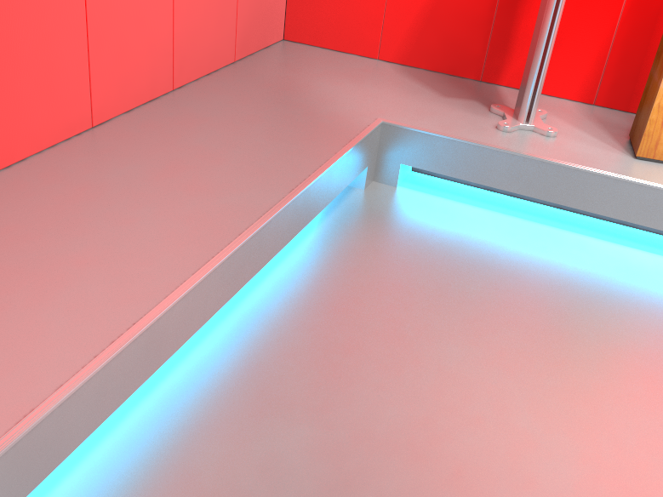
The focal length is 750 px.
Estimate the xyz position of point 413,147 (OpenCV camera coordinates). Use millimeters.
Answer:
(309, -383, 2898)

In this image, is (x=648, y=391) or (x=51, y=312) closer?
(x=51, y=312)

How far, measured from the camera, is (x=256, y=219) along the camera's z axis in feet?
6.90

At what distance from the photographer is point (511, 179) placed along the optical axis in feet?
9.20

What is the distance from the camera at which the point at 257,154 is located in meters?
2.50

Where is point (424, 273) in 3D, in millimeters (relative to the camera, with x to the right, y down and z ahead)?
(297, 81, 2440)

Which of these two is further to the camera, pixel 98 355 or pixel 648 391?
pixel 648 391

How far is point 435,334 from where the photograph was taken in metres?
2.15

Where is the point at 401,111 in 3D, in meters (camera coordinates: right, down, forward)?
(0.28, -0.54, 3.03)

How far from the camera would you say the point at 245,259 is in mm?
2031

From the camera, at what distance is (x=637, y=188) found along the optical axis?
2.65m

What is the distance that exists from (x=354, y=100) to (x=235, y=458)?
1.81 metres

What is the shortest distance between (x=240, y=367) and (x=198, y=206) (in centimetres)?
49

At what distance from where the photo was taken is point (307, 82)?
10.6 ft

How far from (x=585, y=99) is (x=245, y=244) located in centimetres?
200

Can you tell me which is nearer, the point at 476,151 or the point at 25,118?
the point at 25,118

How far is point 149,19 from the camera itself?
8.79ft

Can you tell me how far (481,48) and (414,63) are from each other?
1.05 ft

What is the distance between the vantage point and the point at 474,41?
343 centimetres

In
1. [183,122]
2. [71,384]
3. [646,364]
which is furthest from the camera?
[183,122]

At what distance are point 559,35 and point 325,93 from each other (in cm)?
104

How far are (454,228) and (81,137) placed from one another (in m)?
1.33

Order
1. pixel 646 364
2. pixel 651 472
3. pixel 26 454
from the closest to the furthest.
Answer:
1. pixel 26 454
2. pixel 651 472
3. pixel 646 364
